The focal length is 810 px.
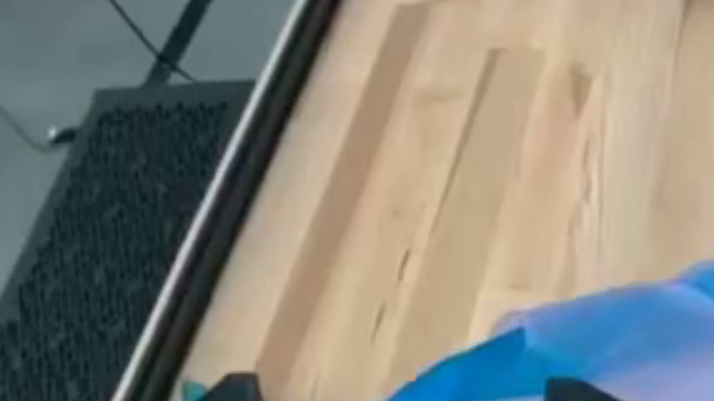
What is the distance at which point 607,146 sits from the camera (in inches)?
20.99

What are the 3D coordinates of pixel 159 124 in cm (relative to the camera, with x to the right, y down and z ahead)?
(-24.0, -9.1, 99.0)

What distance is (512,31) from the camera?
0.620 meters

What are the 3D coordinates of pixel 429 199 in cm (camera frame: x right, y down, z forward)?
(4.9, 0.0, 55.3)

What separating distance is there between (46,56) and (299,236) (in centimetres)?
189.3

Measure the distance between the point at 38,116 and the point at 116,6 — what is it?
0.384 m

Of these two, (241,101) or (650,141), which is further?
(241,101)

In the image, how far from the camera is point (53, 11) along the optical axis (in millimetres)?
2344

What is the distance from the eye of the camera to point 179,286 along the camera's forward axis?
0.559 meters

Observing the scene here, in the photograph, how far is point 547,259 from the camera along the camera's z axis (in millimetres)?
498

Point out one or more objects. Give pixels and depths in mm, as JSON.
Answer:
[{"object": "bench", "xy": [635, 96], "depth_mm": 550}]

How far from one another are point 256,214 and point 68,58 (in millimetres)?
1784

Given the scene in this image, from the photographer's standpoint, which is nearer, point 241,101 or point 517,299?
point 517,299

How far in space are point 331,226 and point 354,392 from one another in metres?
0.126

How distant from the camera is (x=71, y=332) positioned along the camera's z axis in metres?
0.845

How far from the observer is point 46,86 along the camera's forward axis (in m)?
2.151

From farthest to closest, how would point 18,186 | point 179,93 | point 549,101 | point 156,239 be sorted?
point 18,186, point 179,93, point 156,239, point 549,101

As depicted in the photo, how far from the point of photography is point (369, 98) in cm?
62.4
